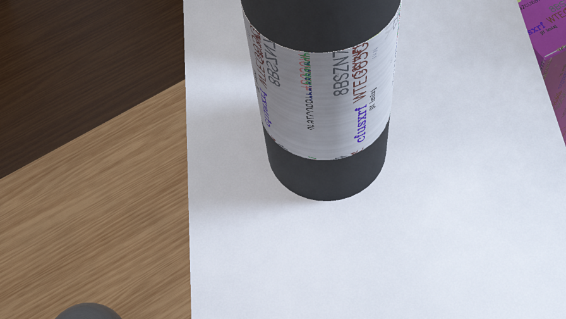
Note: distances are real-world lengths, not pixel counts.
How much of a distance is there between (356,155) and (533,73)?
4.89 inches

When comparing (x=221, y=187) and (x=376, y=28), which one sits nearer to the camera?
(x=376, y=28)

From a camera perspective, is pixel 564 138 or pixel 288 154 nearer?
pixel 288 154

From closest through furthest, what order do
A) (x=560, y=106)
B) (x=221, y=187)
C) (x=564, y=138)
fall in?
(x=221, y=187)
(x=560, y=106)
(x=564, y=138)

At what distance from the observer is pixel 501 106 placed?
1.234ft

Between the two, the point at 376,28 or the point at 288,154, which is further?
the point at 288,154

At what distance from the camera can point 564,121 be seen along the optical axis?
23.01 inches

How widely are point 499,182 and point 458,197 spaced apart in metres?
0.022

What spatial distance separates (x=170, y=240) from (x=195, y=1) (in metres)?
0.294

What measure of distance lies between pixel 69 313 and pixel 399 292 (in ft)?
1.091

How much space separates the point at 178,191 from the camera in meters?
0.690

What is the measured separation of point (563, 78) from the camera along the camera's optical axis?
0.515 meters

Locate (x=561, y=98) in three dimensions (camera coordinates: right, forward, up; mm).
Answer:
(206, 543, 45)

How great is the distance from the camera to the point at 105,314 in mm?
577

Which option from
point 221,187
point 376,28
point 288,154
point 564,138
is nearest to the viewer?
point 376,28

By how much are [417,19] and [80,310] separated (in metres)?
0.346

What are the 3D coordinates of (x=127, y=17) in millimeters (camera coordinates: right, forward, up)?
(-381, 1794, 347)

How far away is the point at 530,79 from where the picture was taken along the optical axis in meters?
0.383

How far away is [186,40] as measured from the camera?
16.25 inches

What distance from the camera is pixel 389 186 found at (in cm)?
35.8

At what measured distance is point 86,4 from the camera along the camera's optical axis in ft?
5.987

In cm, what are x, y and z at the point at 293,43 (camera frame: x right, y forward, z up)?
(0.4, 25.5, 4.0)

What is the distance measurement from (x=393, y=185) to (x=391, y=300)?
0.059 metres
